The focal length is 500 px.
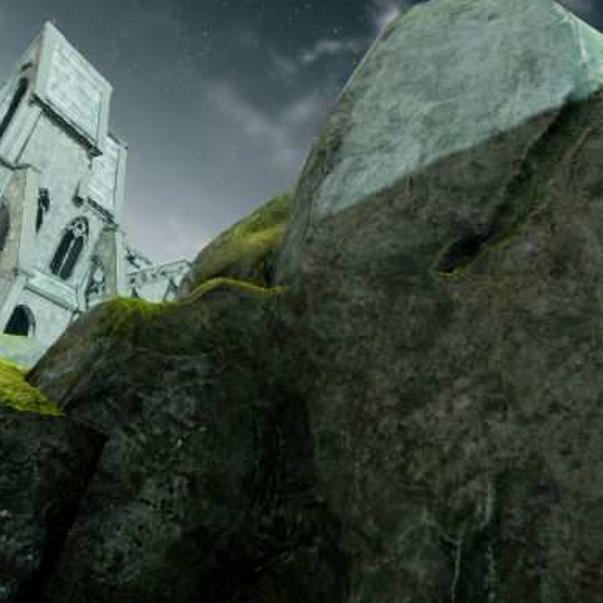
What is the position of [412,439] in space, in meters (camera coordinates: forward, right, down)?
(2.29, 0.48, 0.61)

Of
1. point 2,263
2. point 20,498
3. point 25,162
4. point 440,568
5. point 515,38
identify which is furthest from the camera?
point 25,162

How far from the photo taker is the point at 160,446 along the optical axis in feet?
8.38

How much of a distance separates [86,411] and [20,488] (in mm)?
463

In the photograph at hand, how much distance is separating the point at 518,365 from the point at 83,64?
36.0 m

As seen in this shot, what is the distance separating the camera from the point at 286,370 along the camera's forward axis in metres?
2.77

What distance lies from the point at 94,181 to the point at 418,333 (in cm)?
3291

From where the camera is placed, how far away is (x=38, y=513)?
2.25 m

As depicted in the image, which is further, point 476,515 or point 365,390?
point 365,390

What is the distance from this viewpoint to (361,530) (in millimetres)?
2195

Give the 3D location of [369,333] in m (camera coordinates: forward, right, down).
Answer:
(2.65, 0.34, 0.16)

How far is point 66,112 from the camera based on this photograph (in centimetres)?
2785

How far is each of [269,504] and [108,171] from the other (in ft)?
113

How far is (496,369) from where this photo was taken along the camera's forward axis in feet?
7.53

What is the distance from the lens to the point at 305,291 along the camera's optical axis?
2.92 meters

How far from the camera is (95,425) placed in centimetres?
249

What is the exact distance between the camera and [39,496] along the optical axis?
7.42ft

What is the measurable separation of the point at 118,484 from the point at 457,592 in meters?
1.60

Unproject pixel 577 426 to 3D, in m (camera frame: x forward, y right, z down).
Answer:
(2.12, 1.07, 0.49)

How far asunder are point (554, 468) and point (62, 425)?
2188mm

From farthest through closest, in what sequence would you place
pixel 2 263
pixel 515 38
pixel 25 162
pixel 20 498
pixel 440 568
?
1. pixel 25 162
2. pixel 2 263
3. pixel 515 38
4. pixel 20 498
5. pixel 440 568

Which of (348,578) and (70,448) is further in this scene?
(70,448)

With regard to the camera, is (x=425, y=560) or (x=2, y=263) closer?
(x=425, y=560)
